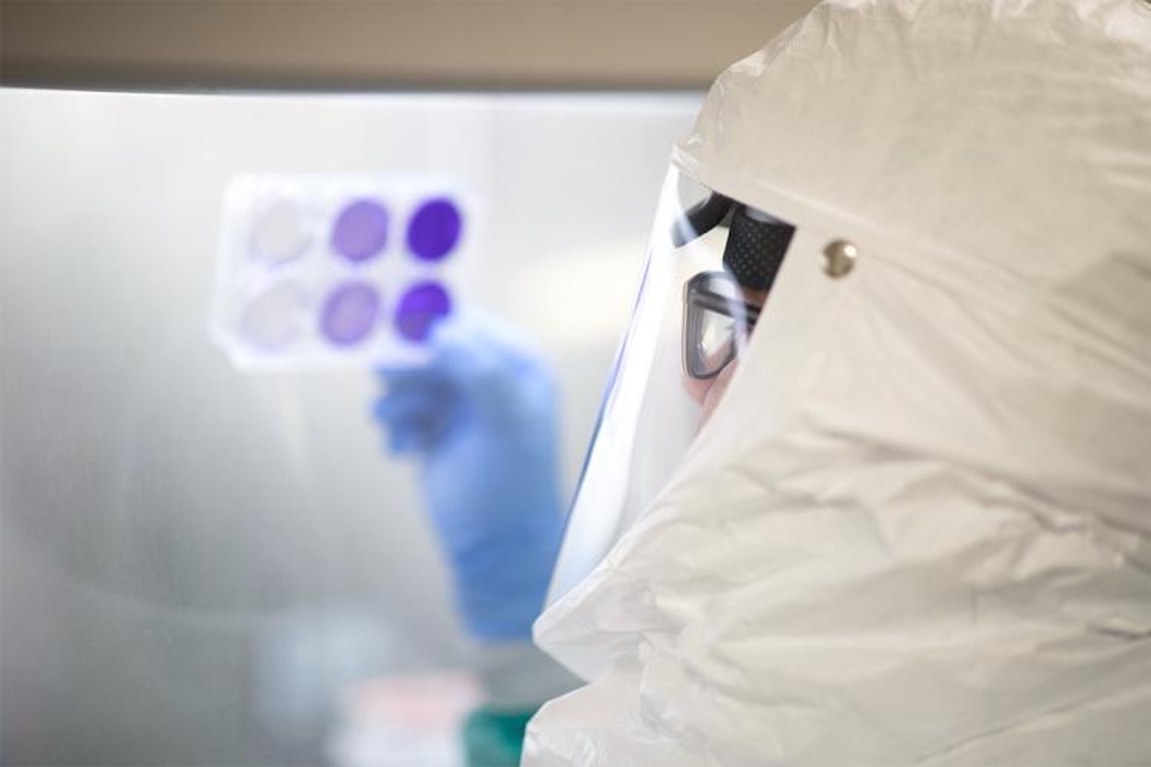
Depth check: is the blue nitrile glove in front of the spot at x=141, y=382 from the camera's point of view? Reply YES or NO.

NO

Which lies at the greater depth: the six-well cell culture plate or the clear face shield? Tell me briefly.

The six-well cell culture plate, by depth.

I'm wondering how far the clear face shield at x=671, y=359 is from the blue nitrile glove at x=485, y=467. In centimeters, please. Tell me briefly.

The distance is about 24.9 cm.

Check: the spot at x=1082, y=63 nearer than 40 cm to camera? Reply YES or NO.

NO

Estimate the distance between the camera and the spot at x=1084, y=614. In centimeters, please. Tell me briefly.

Roughly 66.4 cm.

